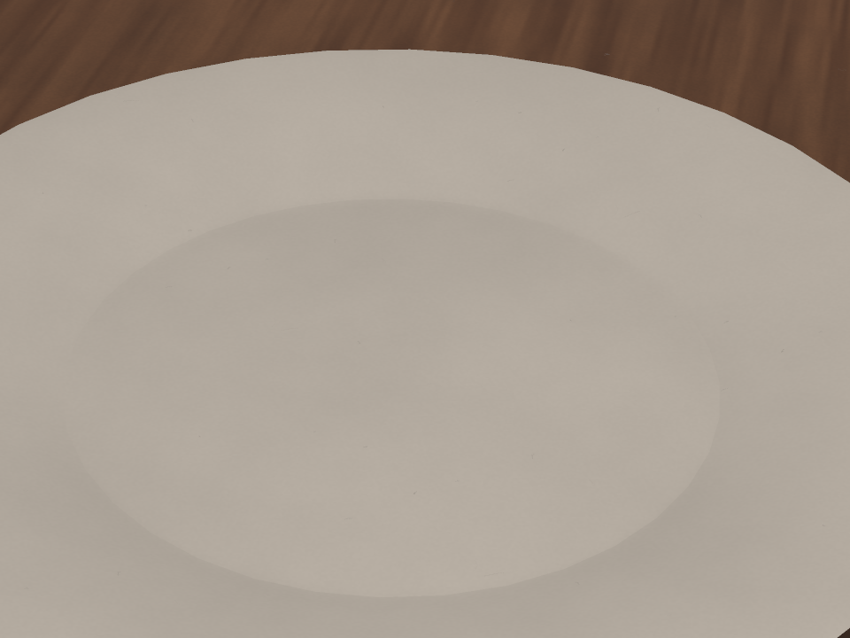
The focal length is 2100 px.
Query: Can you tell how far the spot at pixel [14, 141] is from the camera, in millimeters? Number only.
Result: 476
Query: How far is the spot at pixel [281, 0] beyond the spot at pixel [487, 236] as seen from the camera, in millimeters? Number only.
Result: 101
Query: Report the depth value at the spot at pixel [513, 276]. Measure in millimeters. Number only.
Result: 457
